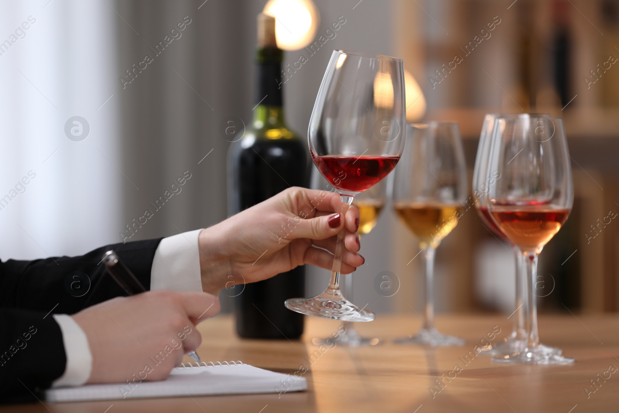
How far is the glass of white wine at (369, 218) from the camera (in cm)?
151.6
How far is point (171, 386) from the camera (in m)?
1.173
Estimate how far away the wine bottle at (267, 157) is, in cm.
148.2
